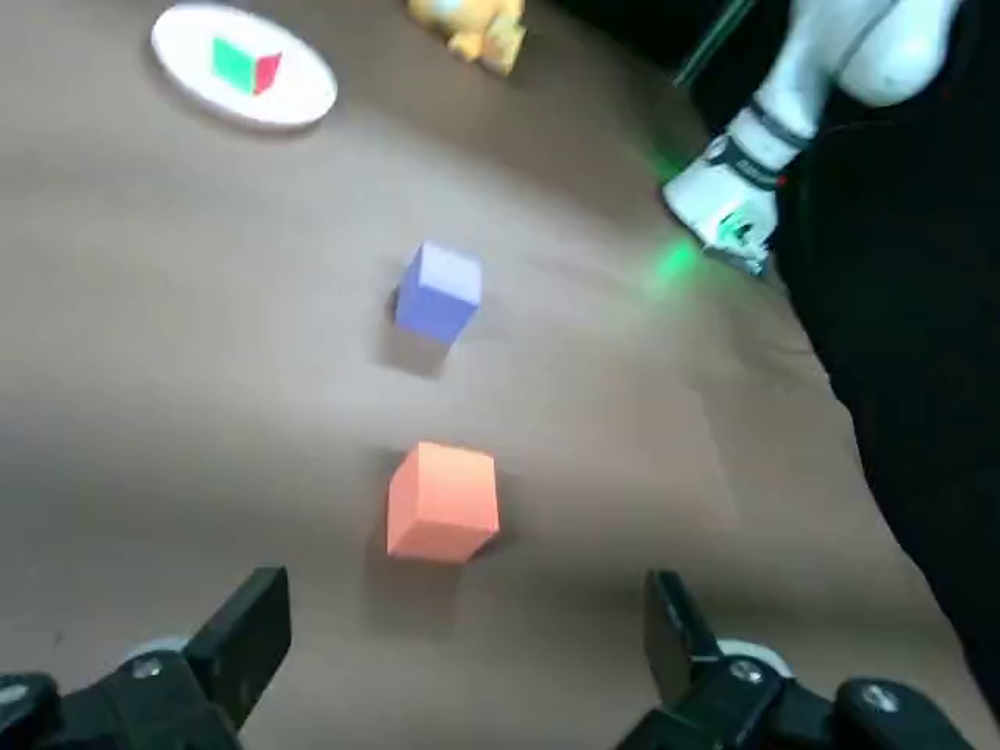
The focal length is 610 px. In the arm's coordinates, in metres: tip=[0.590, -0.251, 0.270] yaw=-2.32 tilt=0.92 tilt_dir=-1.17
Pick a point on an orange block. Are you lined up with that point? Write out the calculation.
Orange block: pixel (442, 491)
Where the gripper would land if it went straight down: (271, 736)
Gap right in the image ≈ 0.070 m
Gap up in the image ≈ 0.147 m
Image right, in the arm's axes = (cos(yaw), sin(yaw)) = (cos(-2.32), sin(-2.32)) = (-0.681, -0.732)
Image up, in the arm's axes = (-sin(yaw), cos(yaw)) = (0.732, -0.681)
Move = gap right · image right + gap up · image up = 0.070 · (-0.681, -0.732) + 0.147 · (0.732, -0.681) = (0.060, -0.151) m
Target = tip + move = (0.590, -0.251) + (0.060, -0.151) = (0.650, -0.402) m
Distance to move = √(0.060² + (-0.151)²) = 0.162 m
Lined up (within 0.02 m)? 0.162 ≥ 0.02, so no
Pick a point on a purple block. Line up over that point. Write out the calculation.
Purple block: pixel (439, 300)
Where the gripper would land if it went straight down: (271, 736)
Gap right in the image ≈ 0.058 m
Gap up in the image ≈ 0.342 m
Image right, in the arm's axes = (cos(yaw), sin(yaw)) = (cos(-2.32), sin(-2.32)) = (-0.681, -0.732)
Image up, in the arm's axes = (-sin(yaw), cos(yaw)) = (0.732, -0.681)
Move = gap right · image right + gap up · image up = 0.058 · (-0.681, -0.732) + 0.342 · (0.732, -0.681) = (0.211, -0.275) m
Target = tip + move = (0.590, -0.251) + (0.211, -0.275) = (0.801, -0.526) m
Distance to move = √(0.211² + (-0.275)²) = 0.347 m
Lined up to begin with (within 0.02 m)? 0.347 ≥ 0.02, so no
